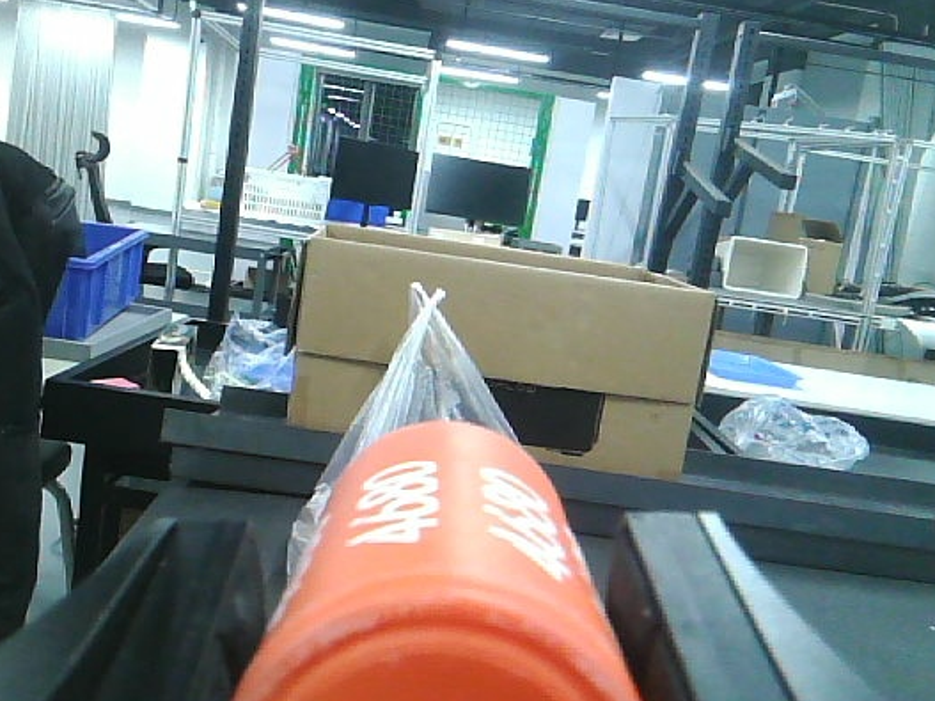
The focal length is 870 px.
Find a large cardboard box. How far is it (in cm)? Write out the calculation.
Location: (570, 339)
Edge pixels: (295, 321), (701, 380)
Span in pixels = sqrt((701 - 295)**2 + (380 - 321)**2) = 410 px
True span ~ 45.0 cm
Depth = focal length * true span / span in pixels = 870 * 45.0 / 410 = 95.5 cm
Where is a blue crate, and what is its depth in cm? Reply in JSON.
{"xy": [100, 283], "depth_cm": 151.5}
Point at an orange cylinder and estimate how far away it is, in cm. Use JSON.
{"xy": [439, 653], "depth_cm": 7.9}
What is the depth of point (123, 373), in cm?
140.8
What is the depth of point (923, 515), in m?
1.008
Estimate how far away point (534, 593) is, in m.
0.085
